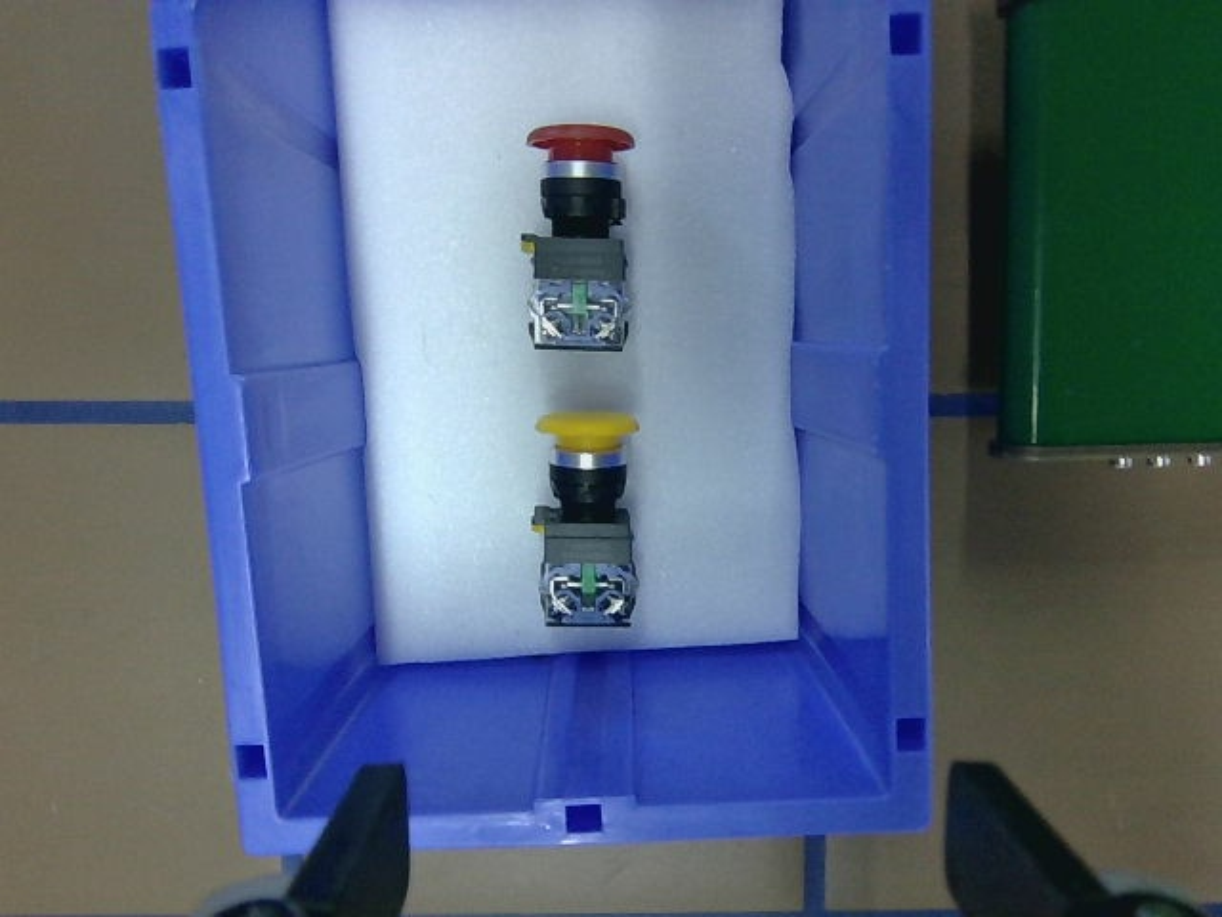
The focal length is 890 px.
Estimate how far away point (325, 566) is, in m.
0.31
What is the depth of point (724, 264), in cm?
34.0
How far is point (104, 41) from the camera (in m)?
0.36
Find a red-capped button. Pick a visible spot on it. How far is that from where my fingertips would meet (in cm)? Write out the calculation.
Where the fingertips would meet: pixel (684, 779), depth ~ 16.0 cm
Red-capped button: pixel (566, 142), depth ~ 30.3 cm
Ahead = object depth - fingertip depth = 30.3 - 16.0 = 14.3 cm
Right of the fingertips ~ -2.9 cm
Down from the fingertips ~ -16.7 cm
Total distance = sqrt(ahead**2 + right**2 + down**2) = sqrt(14.3**2 + (-2.9)**2 + (-16.7)**2) = 22.2 cm
